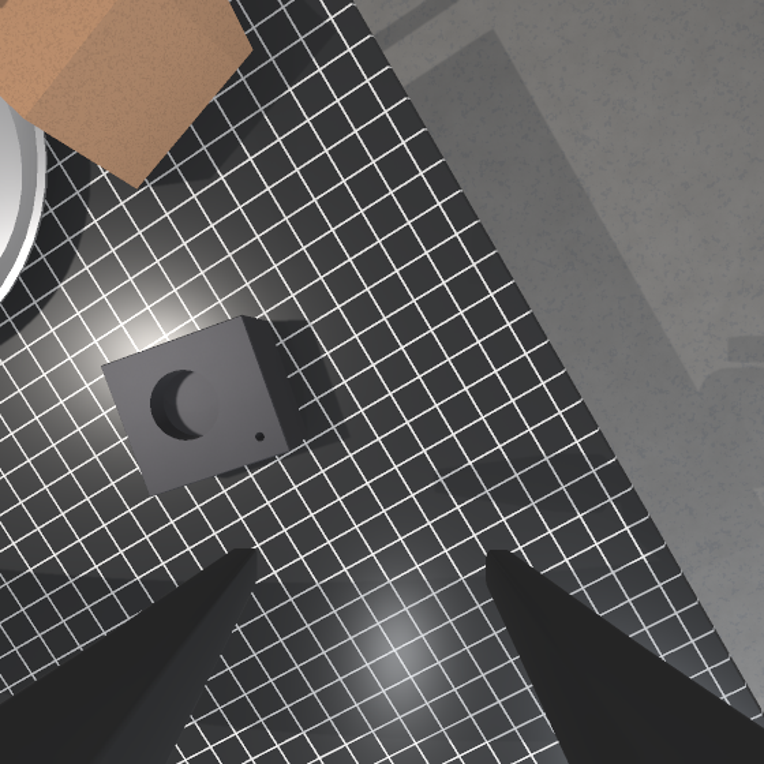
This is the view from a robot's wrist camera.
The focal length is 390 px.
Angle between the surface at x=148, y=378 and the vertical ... 89 degrees
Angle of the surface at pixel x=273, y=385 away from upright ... 1 degree
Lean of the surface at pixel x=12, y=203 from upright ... 88 degrees
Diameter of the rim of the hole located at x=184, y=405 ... 1.3 in
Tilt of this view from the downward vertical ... 5 degrees
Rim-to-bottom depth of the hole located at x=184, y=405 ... 0.4 in
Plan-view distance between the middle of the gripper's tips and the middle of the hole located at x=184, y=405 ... 3.9 in
